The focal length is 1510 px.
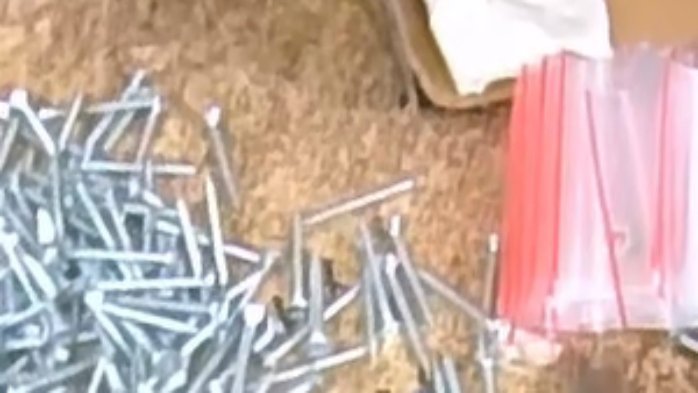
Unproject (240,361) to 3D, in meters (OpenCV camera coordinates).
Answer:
(-0.027, 0.041, 0.382)

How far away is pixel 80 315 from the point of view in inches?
15.34

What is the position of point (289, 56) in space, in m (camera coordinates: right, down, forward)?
(-0.018, -0.041, 0.452)

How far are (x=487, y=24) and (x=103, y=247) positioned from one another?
125mm

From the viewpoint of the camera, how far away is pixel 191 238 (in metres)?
0.40

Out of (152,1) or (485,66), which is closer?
(485,66)

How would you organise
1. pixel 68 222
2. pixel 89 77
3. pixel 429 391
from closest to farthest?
pixel 429 391, pixel 68 222, pixel 89 77

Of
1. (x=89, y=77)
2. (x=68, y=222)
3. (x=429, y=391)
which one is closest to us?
(x=429, y=391)

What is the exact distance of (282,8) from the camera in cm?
46.6

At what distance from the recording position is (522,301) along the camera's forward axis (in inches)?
14.80

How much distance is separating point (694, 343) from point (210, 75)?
0.17m

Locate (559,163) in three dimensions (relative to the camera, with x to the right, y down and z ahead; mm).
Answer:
(54, -8, 387)

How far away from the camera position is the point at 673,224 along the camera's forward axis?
0.37 meters

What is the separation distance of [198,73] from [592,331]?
0.487 feet

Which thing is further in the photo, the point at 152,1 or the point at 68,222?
the point at 152,1

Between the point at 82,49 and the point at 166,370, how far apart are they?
129 millimetres

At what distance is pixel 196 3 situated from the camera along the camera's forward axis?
18.57 inches

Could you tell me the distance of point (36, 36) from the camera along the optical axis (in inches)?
18.61

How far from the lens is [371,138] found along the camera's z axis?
42.8 centimetres

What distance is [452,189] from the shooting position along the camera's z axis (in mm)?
414

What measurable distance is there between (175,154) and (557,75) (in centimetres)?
11.1

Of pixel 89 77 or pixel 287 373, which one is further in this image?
pixel 89 77

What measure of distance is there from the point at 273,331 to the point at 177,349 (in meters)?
0.02
